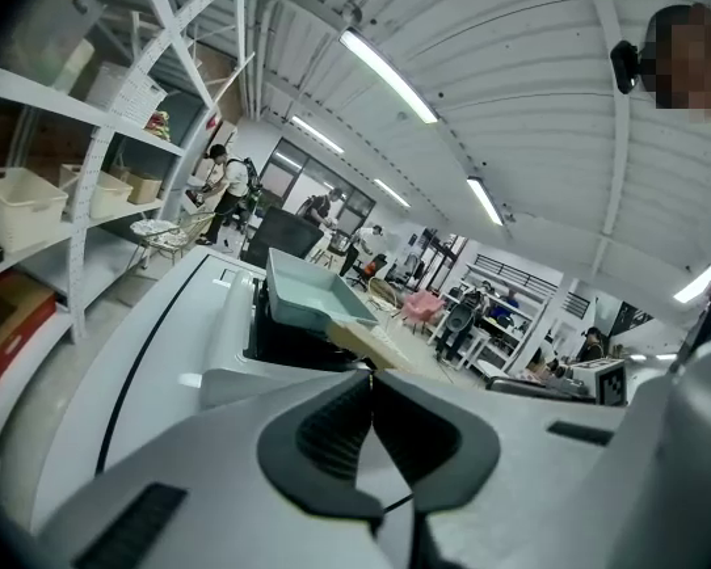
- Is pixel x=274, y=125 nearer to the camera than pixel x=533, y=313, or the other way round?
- Closer: pixel x=533, y=313
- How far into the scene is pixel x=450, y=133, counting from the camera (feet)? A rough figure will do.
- Estimated at 7 feet.
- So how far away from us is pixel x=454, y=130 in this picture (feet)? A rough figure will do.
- Somewhere near 6 feet.
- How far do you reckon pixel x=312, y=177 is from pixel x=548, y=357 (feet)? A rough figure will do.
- The distance is about 22 feet.
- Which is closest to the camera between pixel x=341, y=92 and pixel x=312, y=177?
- Pretty sure it's pixel x=341, y=92.
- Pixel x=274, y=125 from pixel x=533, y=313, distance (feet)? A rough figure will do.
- I get 23 feet.
